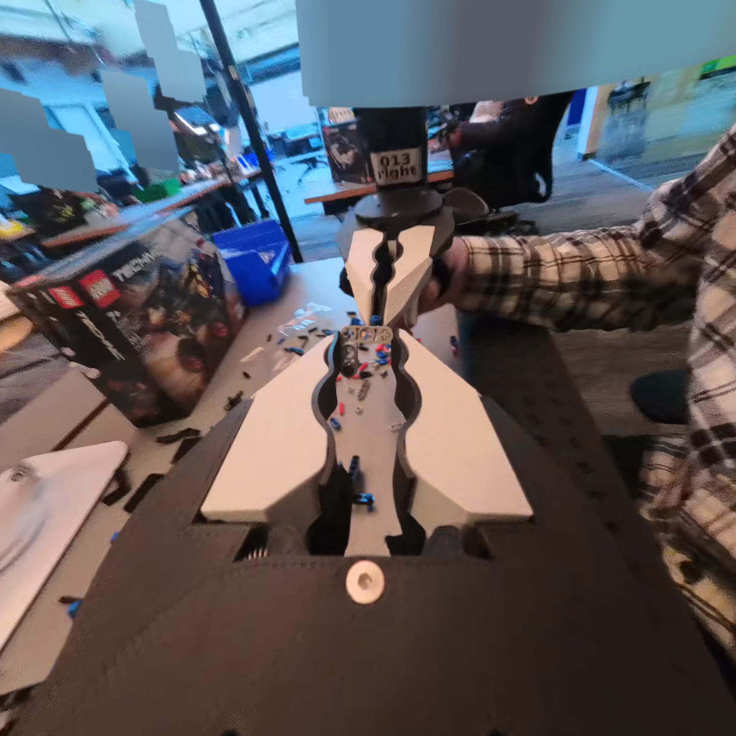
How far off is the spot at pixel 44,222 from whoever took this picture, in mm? 2263 mm
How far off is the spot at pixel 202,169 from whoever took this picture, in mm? 2770 mm
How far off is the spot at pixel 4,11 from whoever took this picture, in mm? 3936 mm
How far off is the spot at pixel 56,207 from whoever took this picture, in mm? 2251 mm
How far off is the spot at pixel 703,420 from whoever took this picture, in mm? 207 mm
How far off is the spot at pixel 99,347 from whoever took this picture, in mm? 315 mm
